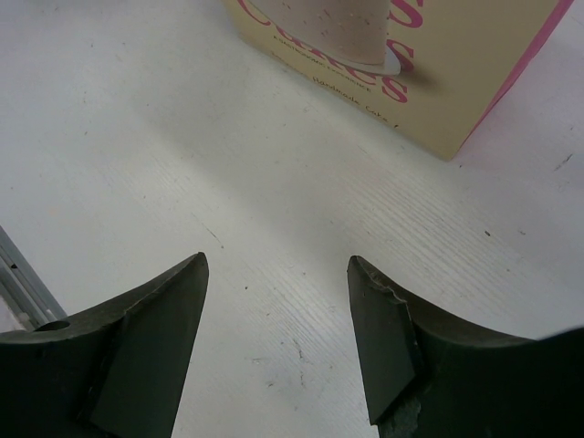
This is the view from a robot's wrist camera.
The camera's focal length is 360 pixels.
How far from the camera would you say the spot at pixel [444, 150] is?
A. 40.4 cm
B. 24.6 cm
B
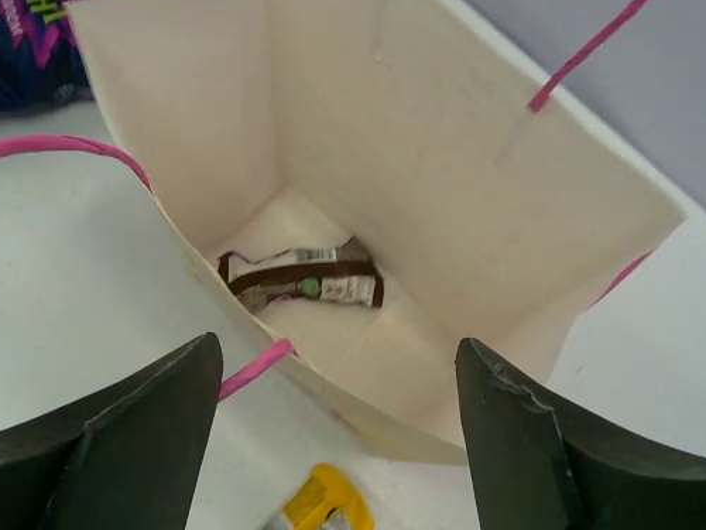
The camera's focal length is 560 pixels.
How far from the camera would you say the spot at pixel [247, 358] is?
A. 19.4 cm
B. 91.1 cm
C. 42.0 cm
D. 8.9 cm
C
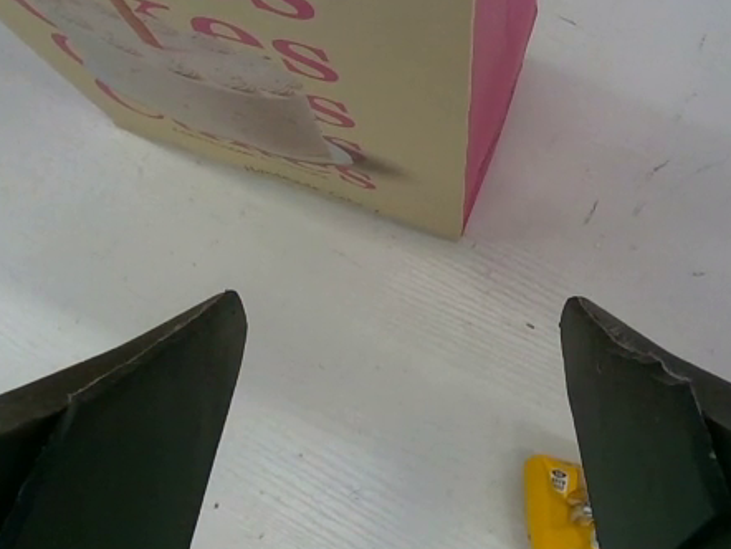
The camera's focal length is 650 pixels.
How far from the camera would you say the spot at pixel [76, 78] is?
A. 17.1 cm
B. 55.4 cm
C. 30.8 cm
C
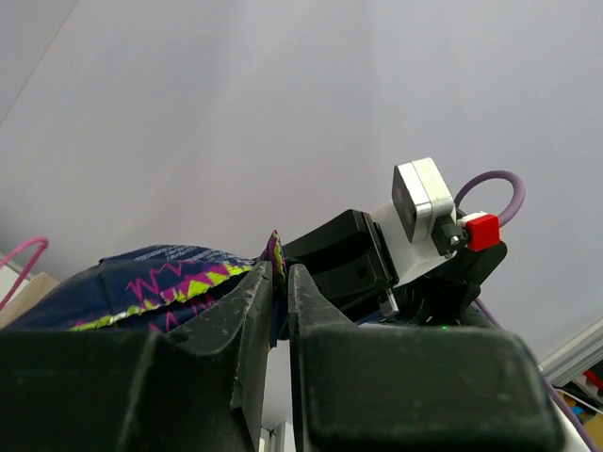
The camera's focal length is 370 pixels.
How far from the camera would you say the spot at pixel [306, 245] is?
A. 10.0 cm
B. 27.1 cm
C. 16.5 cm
B
